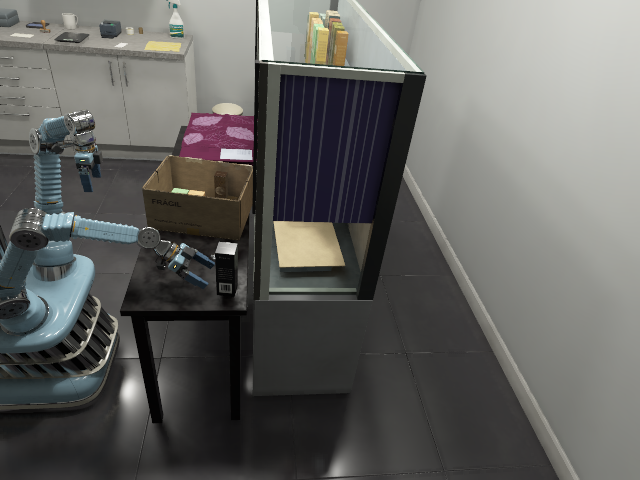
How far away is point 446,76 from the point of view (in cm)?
309.2

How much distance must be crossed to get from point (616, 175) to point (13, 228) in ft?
6.448

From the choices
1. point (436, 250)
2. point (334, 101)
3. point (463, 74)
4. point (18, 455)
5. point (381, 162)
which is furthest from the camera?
point (436, 250)

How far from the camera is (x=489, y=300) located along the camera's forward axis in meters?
2.482

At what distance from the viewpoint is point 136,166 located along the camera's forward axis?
3.571 metres

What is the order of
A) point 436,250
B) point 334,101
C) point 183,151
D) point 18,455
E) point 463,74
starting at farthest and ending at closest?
point 436,250 → point 463,74 → point 183,151 → point 18,455 → point 334,101

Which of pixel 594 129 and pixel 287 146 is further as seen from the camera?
pixel 594 129

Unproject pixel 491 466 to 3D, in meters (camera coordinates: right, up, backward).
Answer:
(0.713, -0.941, -1.895)

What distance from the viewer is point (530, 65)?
2153 mm

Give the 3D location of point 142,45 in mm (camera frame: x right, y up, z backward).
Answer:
(-1246, 1365, -3201)

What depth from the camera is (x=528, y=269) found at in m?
2.139

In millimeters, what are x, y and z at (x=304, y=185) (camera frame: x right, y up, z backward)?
(-49, 172, -1441)

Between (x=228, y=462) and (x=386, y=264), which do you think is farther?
(x=386, y=264)

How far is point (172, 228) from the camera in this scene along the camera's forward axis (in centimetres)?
180.3

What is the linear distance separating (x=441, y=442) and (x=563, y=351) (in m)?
0.639

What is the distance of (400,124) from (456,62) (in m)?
1.916

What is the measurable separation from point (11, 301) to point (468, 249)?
2.273m

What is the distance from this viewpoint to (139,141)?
3.506m

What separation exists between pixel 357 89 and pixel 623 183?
1039 millimetres

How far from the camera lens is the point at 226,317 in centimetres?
158.0

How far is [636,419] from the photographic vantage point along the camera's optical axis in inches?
60.20

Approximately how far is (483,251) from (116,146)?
2828 millimetres

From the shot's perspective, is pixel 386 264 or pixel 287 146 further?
pixel 386 264
